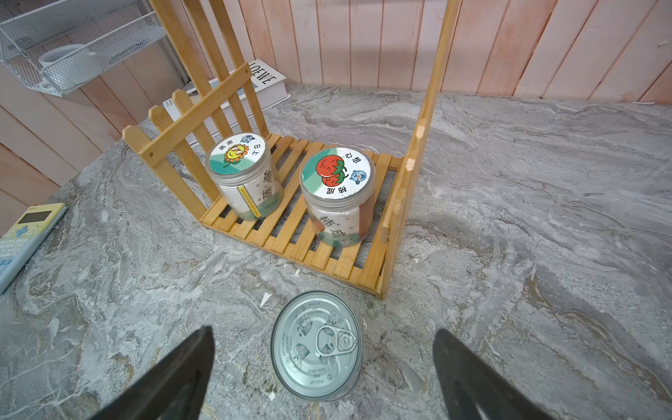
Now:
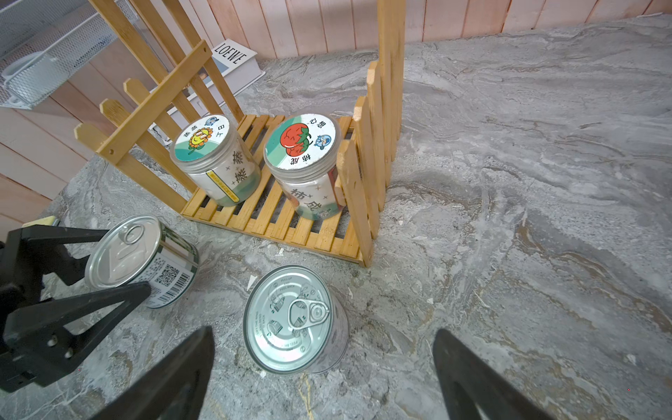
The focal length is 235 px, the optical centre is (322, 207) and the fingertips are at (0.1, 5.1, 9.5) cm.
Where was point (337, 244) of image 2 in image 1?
[355, 274]
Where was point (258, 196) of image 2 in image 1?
[279, 214]
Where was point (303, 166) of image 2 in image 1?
[339, 197]
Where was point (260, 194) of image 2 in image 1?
[281, 213]
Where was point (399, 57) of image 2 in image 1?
[433, 110]
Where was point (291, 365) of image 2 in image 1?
[317, 391]
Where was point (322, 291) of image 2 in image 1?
[350, 320]
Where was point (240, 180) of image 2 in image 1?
[266, 197]
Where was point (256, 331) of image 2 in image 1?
[282, 352]
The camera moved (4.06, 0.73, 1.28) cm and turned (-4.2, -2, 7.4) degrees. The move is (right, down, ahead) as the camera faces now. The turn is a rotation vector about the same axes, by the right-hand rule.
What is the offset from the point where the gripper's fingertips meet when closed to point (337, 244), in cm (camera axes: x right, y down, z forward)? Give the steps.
Match in image 1: (355, 274)
Lens distortion: small
Corrected for the turn = (355, 274) rotated by (4.2, 2, -7.4) degrees = (370, 251)
Disparity in x = 370 - 337 = 33 px
Pixels from centre = 370 - 322 = 48 px
Depth = (focal length * move right - pixels from centre * move ahead) / disparity = (235 * 4.06 - 48 * 1.28) / 33 = (954.1 - 61.44) / 33 = 892.66 / 33 = 27.1 cm
Right of the camera ≈ 1.7 cm
Down from the camera ≈ 4.1 cm
From the fingertips = (right, down, depth) - fingertips = (1.7, 4.1, 27.1) - (0.1, 5.1, 9.5) = (1.6, -1.0, 17.6) cm
Between the fingers? no
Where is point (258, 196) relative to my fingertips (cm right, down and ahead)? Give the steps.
Match in image 1: (279, 214)
Lens distortion: small
Corrected for the turn = (279, 214) rotated by (4.2, 2, -7.4) degrees = (288, 202)
Disparity in x = 288 - 258 = 30 px
Pixels from centre = 288 - 322 = -34 px
Depth = (focal length * move right - pixels from centre * move ahead) / disparity = (235 * 4.06 - (-34) * 1.28) / 30 = (954.1 - (-43.52)) / 30 = 997.62 / 30 = 33.3 cm
Right of the camera ≈ -9.1 cm
Down from the camera ≈ -1.4 cm
From the fingertips = (right, down, depth) - fingertips = (-9.1, -1.4, 33.3) - (0.1, 5.1, 9.5) = (-9.2, -6.5, 23.8) cm
Between the fingers? no
